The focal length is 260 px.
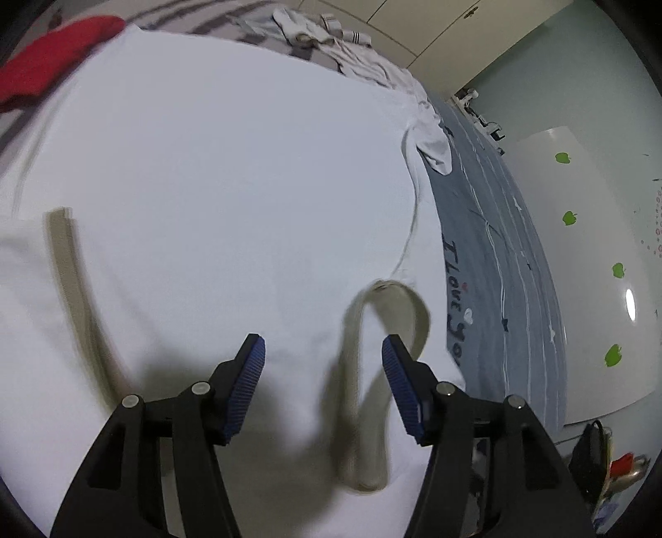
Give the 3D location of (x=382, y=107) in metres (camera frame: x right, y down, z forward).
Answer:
(0.103, -0.297, 0.386)

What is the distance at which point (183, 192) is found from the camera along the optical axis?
15.5 centimetres

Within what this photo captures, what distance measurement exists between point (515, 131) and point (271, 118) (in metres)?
1.741

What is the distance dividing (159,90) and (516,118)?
1.917 metres

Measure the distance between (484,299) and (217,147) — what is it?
0.392 meters

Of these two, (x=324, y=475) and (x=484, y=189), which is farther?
(x=484, y=189)

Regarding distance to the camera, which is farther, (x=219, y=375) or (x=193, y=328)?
(x=193, y=328)

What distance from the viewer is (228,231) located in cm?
16.4

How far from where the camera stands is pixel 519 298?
443 millimetres

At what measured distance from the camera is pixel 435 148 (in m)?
0.424

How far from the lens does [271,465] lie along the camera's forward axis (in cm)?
12.1

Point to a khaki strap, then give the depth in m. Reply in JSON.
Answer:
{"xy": [352, 366], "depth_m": 0.169}

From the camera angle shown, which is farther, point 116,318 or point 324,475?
point 324,475

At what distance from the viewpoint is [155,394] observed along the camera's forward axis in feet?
0.342

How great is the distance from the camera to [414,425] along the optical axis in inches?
2.76

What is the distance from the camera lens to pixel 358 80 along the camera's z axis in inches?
15.32

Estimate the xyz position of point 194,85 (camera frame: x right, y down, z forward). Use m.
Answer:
(-0.143, -0.202, 0.193)

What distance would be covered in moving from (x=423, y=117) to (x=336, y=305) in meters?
0.450
